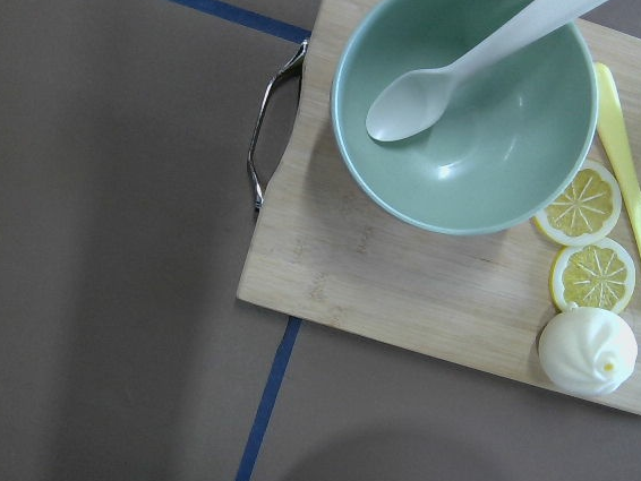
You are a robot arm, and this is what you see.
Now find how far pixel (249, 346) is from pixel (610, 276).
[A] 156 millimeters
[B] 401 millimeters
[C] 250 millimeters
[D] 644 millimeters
C

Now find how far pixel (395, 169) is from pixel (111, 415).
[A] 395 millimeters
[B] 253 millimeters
B

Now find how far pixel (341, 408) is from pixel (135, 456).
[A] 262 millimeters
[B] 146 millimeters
B

